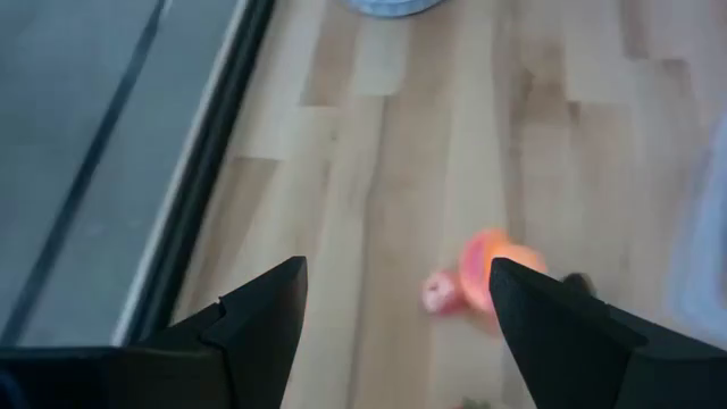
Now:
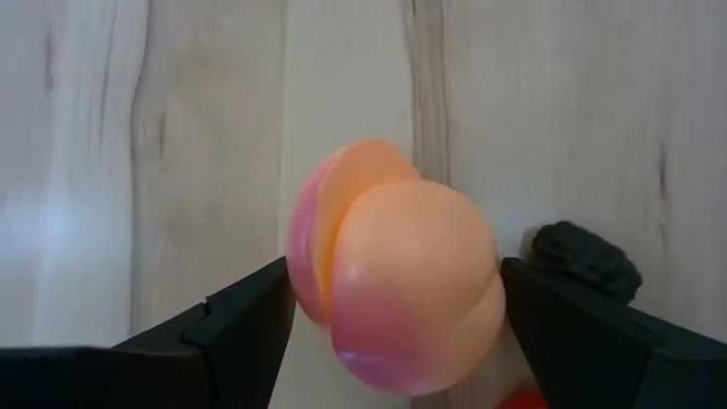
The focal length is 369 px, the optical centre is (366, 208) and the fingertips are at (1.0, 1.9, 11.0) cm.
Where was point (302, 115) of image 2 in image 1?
[451, 213]
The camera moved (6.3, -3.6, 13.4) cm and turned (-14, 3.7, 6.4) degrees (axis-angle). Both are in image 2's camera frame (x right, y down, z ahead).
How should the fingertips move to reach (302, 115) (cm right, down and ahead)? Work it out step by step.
Same point in image 1: (451, 213)
Lens distortion: small
Without the rotation = (451, 213) rotated by (14, -3.7, -6.4) degrees = (423, 113)
Shift in x = 423 − 302 = 121 px
Pixels from centre = 423 − 366 = 57 px
Depth = (focal length × move right − pixels from centre × move ahead) ÷ shift = (369 × 6.3 − 57 × 13.4) ÷ 121 = (2324.7 − 763.8) ÷ 121 = 1560.9 ÷ 121 = 12.9 cm
Right of the camera = (x − centre x) × depth ÷ focal length = (302 − 366) × 12.9 ÷ 369 = -2.2 cm
Down from the camera = (y − centre y) × depth ÷ focal length = (115 − 208) × 12.9 ÷ 369 = -3.3 cm
Offset = (right, down, depth) − fingertips = (-2.2, -3.3, 12.9) − (1.0, 1.9, 11.0) = (-3.2, -5.2, 1.9) cm
If I closed now, would that point be between the fingertips? no
